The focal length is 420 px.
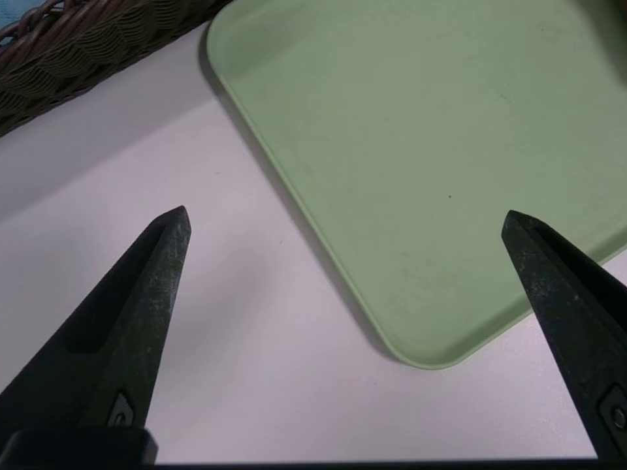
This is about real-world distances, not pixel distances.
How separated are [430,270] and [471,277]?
0.088ft

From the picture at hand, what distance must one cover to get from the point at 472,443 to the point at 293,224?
0.576 feet

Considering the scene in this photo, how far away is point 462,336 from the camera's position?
0.860 feet

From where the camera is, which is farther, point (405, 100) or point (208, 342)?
point (405, 100)

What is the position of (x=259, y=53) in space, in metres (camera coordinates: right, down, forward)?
(-0.036, -0.122, 0.282)

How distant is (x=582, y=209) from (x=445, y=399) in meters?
0.154

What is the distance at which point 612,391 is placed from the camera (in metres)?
0.076

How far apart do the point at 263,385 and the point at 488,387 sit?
140 millimetres

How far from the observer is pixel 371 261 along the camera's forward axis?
0.875 ft

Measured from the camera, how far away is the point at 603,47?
11.44 inches

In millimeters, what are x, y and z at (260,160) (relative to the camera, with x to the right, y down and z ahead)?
(-35, -49, 276)

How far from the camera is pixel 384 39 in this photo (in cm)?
28.6

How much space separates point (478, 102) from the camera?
0.282m

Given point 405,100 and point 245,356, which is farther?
point 405,100

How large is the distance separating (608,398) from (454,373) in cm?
19.5

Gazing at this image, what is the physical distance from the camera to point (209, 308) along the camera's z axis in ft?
0.862

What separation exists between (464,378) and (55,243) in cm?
27.1

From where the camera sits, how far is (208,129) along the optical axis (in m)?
0.277

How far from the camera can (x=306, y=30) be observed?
285mm

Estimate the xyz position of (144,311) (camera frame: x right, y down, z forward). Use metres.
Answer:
(-0.035, 0.016, 0.088)

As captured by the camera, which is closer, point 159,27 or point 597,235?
point 159,27
